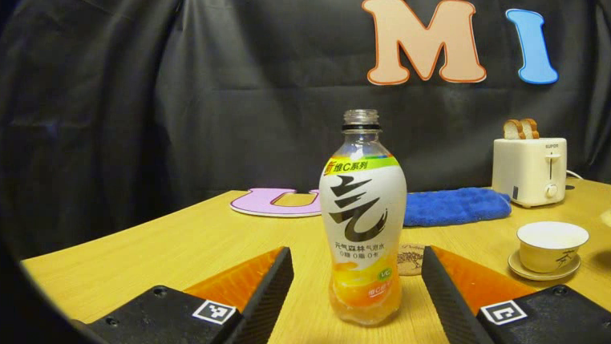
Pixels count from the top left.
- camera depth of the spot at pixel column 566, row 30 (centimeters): 43
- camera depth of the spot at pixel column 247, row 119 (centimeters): 91
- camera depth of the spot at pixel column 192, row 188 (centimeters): 98
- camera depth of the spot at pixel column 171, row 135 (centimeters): 93
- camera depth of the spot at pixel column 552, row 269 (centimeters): 17
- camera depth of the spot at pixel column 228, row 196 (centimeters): 82
